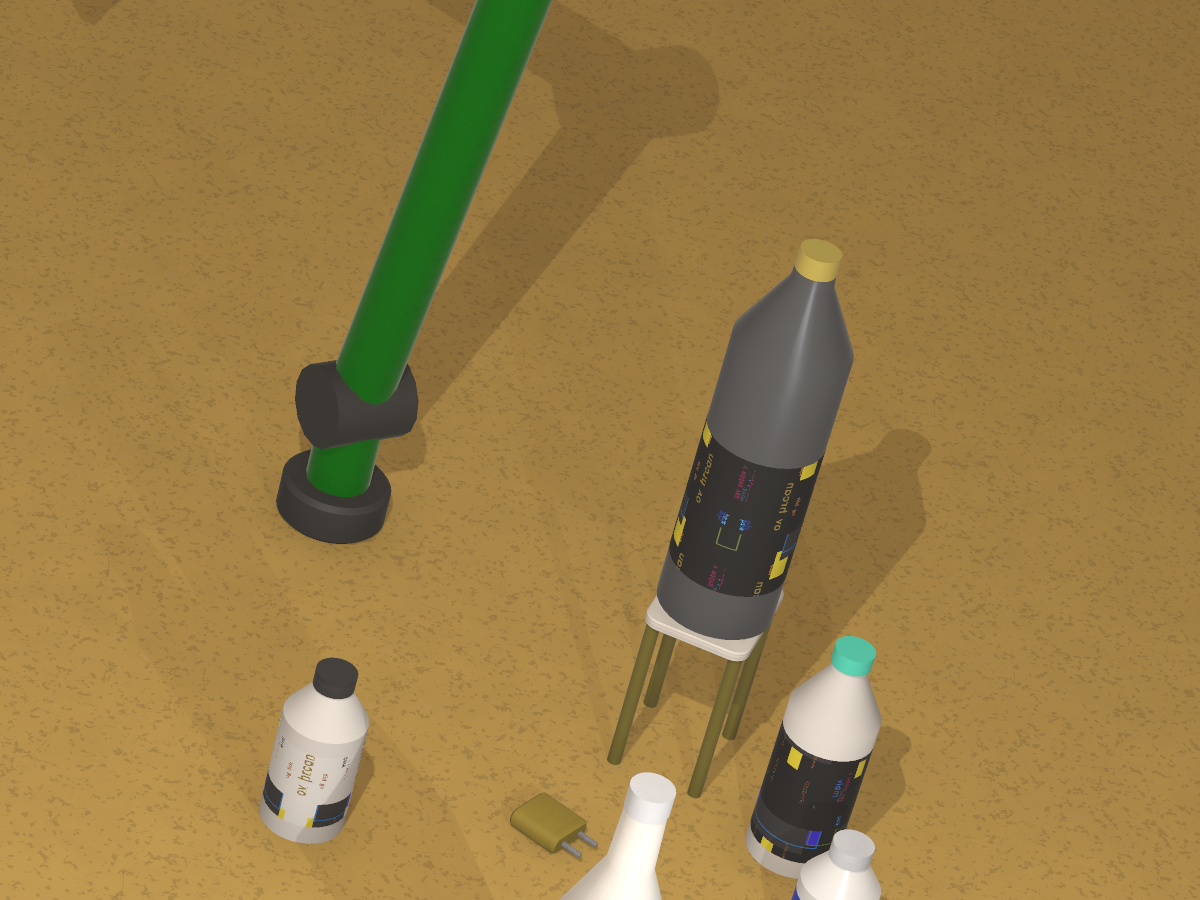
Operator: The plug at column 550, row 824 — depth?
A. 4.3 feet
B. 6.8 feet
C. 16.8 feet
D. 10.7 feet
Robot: D. 10.7 feet
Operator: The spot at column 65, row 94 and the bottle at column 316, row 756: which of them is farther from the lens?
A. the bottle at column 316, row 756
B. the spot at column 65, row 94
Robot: B. the spot at column 65, row 94
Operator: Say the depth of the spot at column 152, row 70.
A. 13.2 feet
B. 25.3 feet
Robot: A. 13.2 feet
